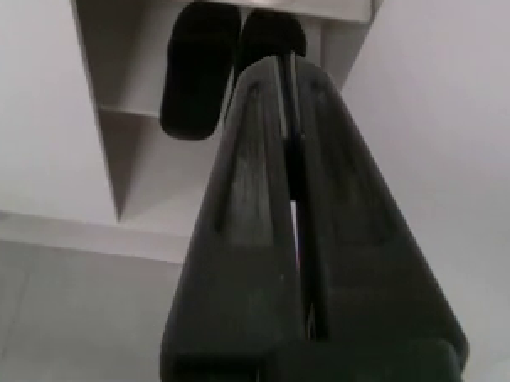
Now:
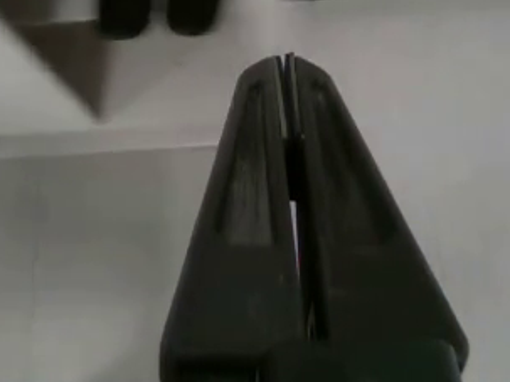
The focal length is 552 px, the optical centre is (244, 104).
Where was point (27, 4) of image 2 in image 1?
[93, 88]
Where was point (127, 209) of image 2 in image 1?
[114, 319]
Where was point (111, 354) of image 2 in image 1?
out of view
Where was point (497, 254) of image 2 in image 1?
out of view
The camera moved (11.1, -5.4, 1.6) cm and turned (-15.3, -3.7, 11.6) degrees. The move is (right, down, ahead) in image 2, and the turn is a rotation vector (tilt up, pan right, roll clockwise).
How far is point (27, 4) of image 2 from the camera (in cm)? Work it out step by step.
Match in image 1: (93, 88)
Lens distortion: small
With the camera's turn undone = (93, 88) rotated by (15.3, 3.7, -11.6) degrees = (111, -33)
Disparity in x = 111 - 27 = 84 px
Pixels from centre = 111 - 244 = -133 px
Depth = (focal length × move right - pixels from centre × move ahead) / disparity = (552 × 11.1 - (-133) × 1.6) / 84 = (6127.2 - (-212.8)) / 84 = 6340 / 84 = 75.5 cm
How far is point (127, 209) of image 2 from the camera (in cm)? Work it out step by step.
Match in image 1: (114, 319)
Lens distortion: small
With the camera's turn undone = (114, 319) rotated by (15.3, 3.7, -11.6) degrees = (186, 177)
Disparity in x = 186 - 127 = 59 px
Pixels from centre = 186 - 244 = -58 px
Depth = (focal length × move right - pixels from centre × move ahead) / disparity = (552 × 11.1 - (-58) × 1.6) / 59 = (6127.2 - (-92.8)) / 59 = 6220 / 59 = 105.4 cm
